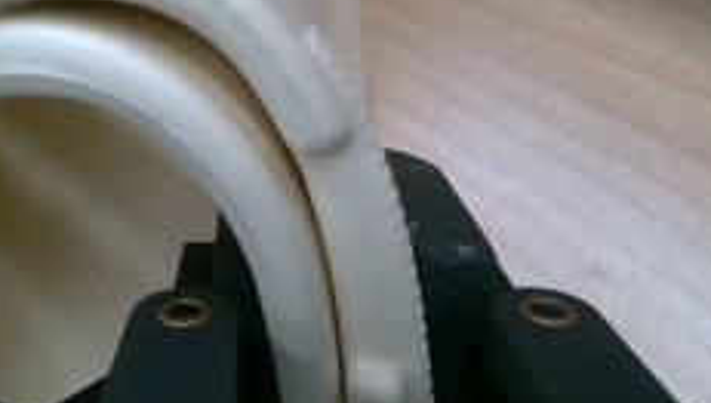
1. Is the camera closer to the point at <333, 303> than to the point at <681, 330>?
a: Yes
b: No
a
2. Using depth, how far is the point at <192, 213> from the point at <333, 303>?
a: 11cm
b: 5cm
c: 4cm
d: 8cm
d
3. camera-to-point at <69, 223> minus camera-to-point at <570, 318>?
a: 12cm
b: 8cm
b
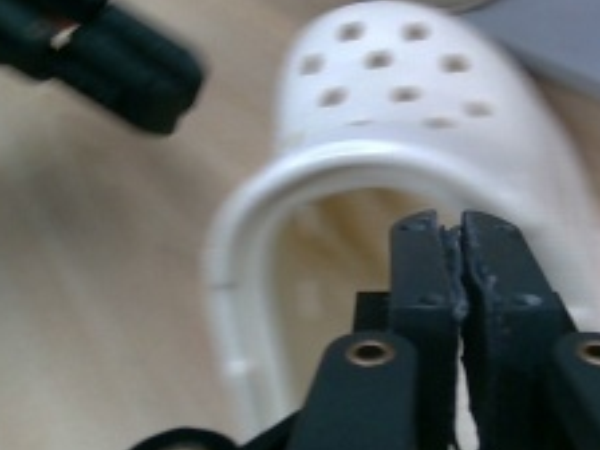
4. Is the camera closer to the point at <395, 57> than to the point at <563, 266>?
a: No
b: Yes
a
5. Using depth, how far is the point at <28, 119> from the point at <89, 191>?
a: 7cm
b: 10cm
b
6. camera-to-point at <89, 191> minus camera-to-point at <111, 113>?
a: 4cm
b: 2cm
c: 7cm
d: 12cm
d
